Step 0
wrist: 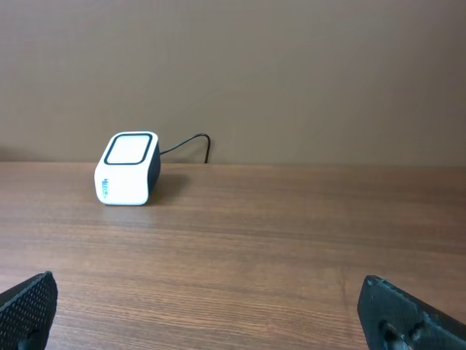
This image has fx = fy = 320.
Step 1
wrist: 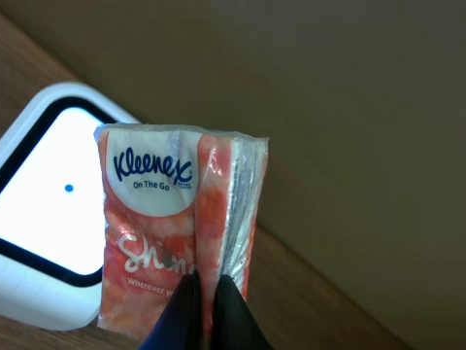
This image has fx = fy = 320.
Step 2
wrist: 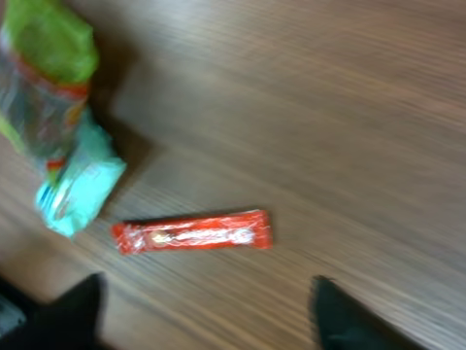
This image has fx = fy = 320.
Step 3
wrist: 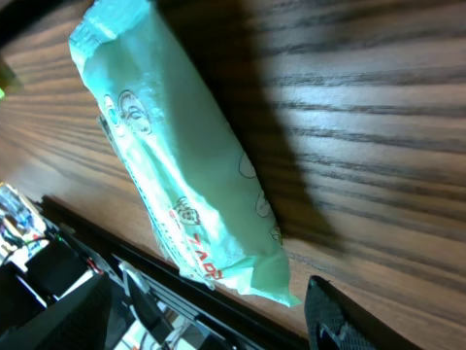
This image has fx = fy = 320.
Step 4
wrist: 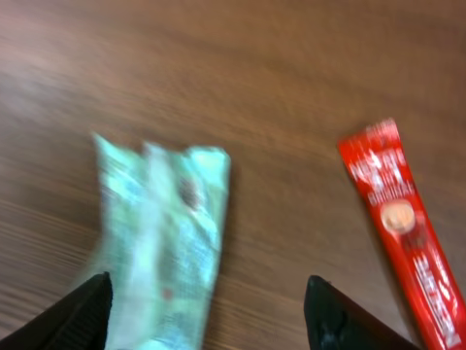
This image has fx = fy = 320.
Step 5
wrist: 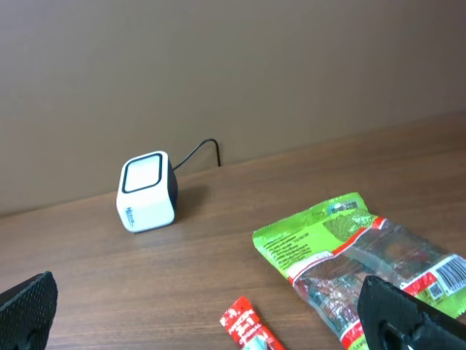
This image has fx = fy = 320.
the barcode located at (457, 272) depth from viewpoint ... 10.6in.
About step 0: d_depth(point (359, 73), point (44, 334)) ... 17.9in.
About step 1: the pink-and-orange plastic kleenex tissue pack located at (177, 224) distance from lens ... 3.6in.
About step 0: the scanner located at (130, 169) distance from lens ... 18.8in.
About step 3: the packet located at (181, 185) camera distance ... 3.9in.
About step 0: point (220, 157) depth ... 25.0in.
